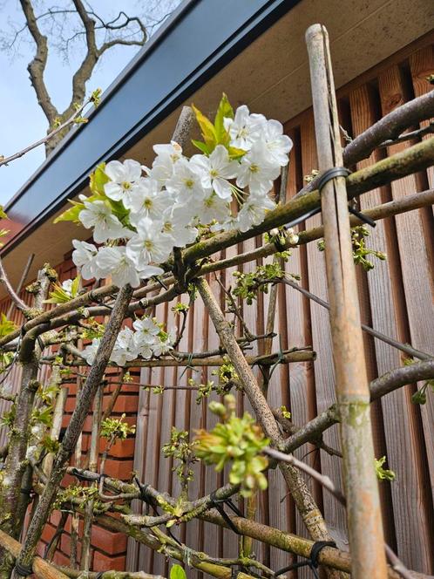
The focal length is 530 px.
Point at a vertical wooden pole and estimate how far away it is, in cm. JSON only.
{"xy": [345, 330], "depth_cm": 36.9}
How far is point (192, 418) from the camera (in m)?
1.298
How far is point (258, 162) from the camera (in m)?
0.494
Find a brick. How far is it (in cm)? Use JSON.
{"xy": [108, 541], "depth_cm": 139.8}
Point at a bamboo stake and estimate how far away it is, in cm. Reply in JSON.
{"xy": [267, 418], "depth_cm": 59.0}
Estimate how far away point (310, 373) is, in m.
1.024
